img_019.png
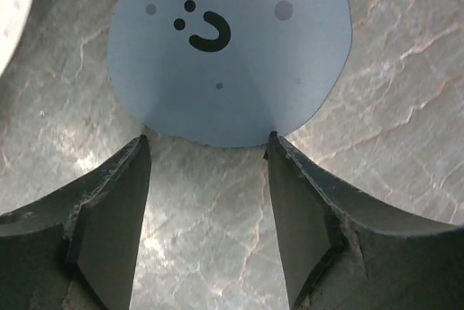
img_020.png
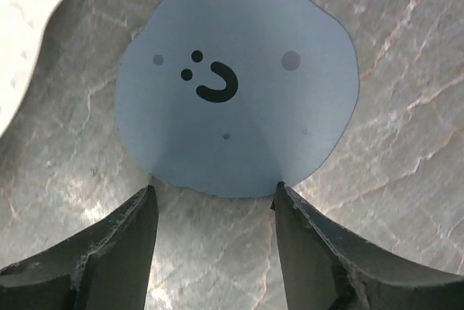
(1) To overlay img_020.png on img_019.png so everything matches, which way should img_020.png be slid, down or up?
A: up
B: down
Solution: A
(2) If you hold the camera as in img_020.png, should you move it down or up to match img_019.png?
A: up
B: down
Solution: B
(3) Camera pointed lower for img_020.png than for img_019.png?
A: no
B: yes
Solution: A
